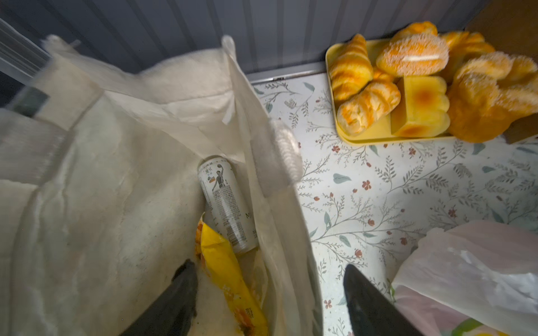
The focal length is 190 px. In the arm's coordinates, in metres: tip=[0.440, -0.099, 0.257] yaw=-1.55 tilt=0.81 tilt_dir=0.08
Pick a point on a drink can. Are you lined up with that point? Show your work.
Drink can: pixel (226, 203)
Where the gripper would land if it went straight down: (276, 250)
Error right in the picture ≈ -0.074 m
Error up in the picture ≈ 0.066 m
Picture right, in the arm's axes = (cos(yaw), sin(yaw)) = (cos(-1.55), sin(-1.55)) = (0.021, -1.000)
Picture up, in the arm's axes = (-sin(yaw), cos(yaw)) = (1.000, 0.021)
Move = error right · picture right + error up · picture up = -0.074 · (0.021, -1.000) + 0.066 · (1.000, 0.021) = (0.064, 0.075) m
New position = tip + move = (0.440, -0.099) + (0.064, 0.075) = (0.504, -0.024) m
Length of the move = √(0.064² + 0.075²) = 0.099 m
Lined up (within 0.02 m)? 0.099 ≥ 0.02, so no
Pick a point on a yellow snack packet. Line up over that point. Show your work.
Yellow snack packet: pixel (224, 264)
Where the gripper would land if it went straight down: (276, 250)
Error right in the picture ≈ -0.058 m
Error up in the picture ≈ -0.008 m
Picture right, in the arm's axes = (cos(yaw), sin(yaw)) = (cos(-1.55), sin(-1.55)) = (0.021, -1.000)
Picture up, in the arm's axes = (-sin(yaw), cos(yaw)) = (1.000, 0.021)
Move = error right · picture right + error up · picture up = -0.058 · (0.021, -1.000) + (-0.008) · (1.000, 0.021) = (-0.009, 0.058) m
New position = tip + move = (0.440, -0.099) + (-0.009, 0.058) = (0.431, -0.041) m
Length of the move = √((-0.009)² + 0.058²) = 0.059 m
Lined up already (within 0.02 m)? 0.059 ≥ 0.02, so no
